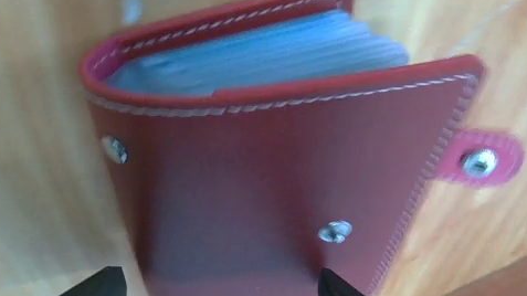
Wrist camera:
State the lateral offset of the white fleck at <130, 1> with respect to the gripper tips. I need it in millimeters. Answer: left 16
Is the card holder at <270, 175> right of the gripper or left of it? Answer: right
What lateral offset do the fingertips have to make up to be aligned with the small metal snap at <338, 228>? I need it in millimeters. Answer: right 32
How far is it, along the gripper's heading, from the fingertips to the white fleck at <130, 1>? I need it in millimeters. Just the number. Answer: 15
Where along the depth axis is the small metal snap at <338, 228>, counting from the camera? I need it in millimeters. Just the number. Answer: 122
